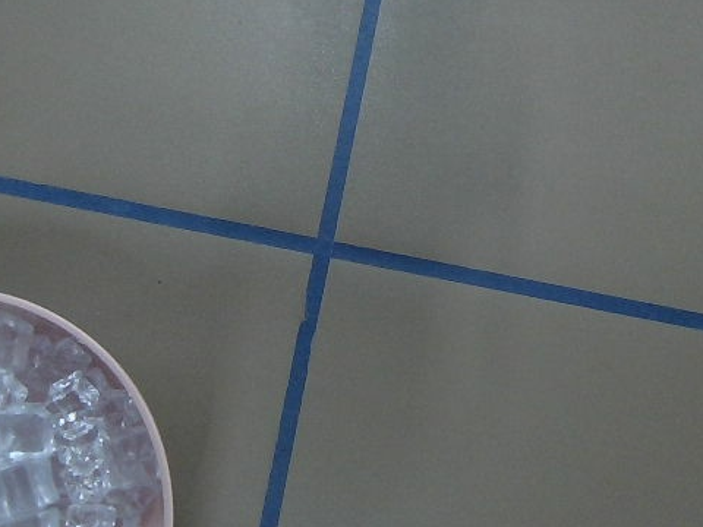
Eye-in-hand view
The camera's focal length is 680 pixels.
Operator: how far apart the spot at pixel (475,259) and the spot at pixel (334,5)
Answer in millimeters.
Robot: 181 millimeters
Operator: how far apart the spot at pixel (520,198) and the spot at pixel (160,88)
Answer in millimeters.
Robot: 229 millimeters
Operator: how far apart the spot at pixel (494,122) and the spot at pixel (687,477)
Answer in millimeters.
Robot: 243 millimeters
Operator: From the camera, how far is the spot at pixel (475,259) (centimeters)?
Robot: 41.2 centimeters
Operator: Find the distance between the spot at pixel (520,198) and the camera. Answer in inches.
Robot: 16.4 inches
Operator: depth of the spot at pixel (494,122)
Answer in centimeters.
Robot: 42.1 centimeters
